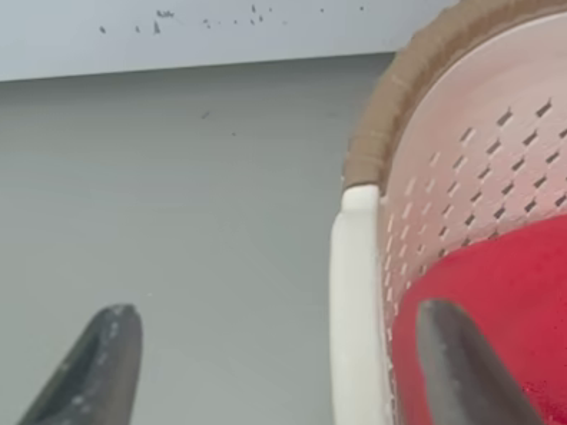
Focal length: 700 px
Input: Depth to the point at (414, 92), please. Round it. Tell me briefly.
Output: The distance between the lens and the point at (414, 92) is 19 centimeters.
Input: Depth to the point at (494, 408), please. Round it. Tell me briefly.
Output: The distance between the lens and the point at (494, 408) is 8 centimeters.
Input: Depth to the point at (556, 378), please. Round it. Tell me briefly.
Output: The distance between the lens and the point at (556, 378) is 24 centimeters.
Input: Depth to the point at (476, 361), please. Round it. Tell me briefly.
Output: The distance between the lens and the point at (476, 361) is 9 centimeters.
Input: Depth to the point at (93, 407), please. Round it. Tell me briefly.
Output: The distance between the lens and the point at (93, 407) is 9 centimeters.
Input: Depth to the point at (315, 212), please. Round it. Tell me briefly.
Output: The distance between the lens and the point at (315, 212) is 29 centimeters.
